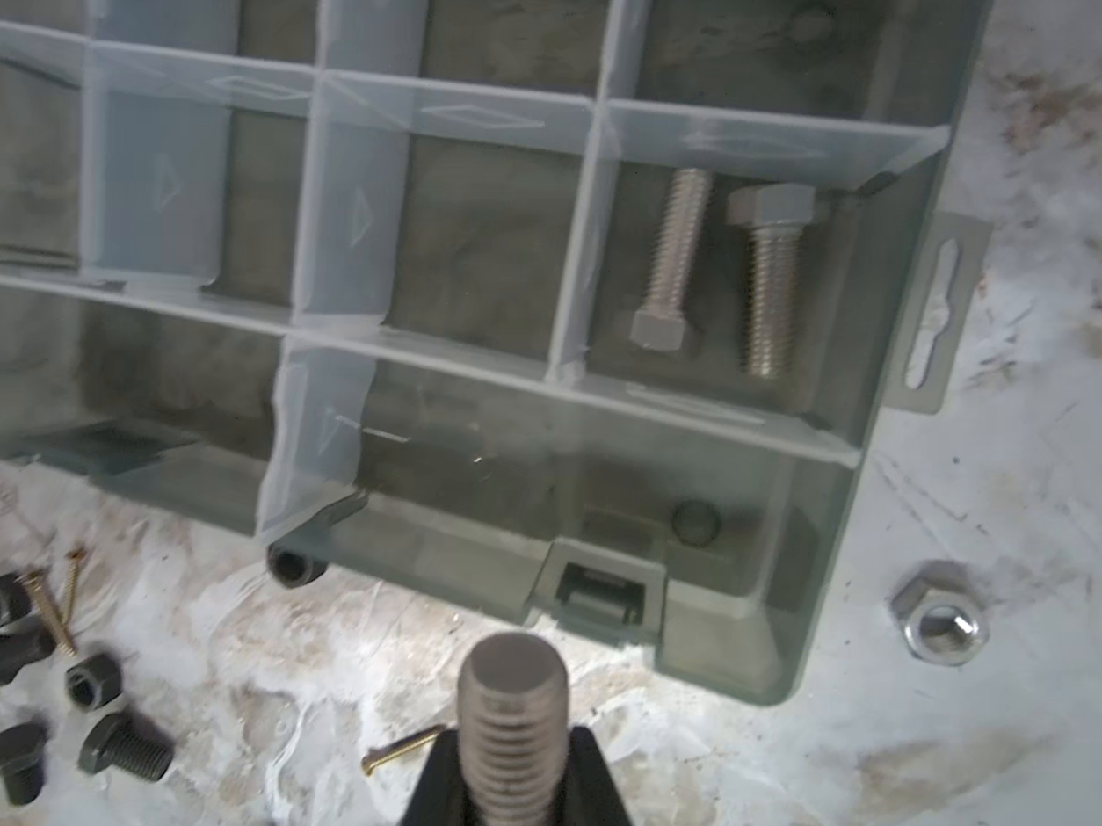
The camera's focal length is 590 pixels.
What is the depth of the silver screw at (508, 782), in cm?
8.1
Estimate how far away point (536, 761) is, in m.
0.081
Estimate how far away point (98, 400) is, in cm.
25.5
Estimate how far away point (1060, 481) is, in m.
0.171
